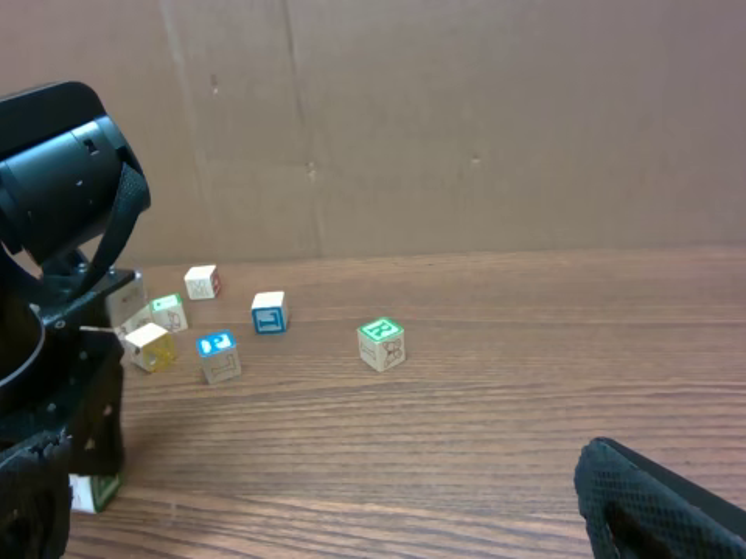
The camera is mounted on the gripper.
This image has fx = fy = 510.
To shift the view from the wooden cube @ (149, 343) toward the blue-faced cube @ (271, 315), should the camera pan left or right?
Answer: Right.
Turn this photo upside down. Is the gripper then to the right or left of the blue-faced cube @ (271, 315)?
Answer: Left.
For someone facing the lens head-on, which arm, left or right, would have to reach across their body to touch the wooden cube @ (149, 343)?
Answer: Left.
